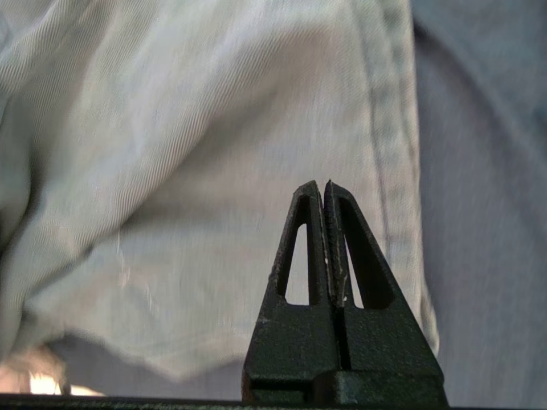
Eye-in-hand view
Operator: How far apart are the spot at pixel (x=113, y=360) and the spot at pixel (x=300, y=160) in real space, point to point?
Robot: 21.8 cm.
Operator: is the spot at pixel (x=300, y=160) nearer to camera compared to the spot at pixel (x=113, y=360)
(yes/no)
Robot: Yes.
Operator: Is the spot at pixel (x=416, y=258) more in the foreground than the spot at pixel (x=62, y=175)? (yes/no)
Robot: Yes.
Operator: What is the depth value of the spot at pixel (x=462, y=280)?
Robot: 19.1 cm.
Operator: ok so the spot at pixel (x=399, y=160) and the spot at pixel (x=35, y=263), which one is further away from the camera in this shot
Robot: The spot at pixel (x=35, y=263).
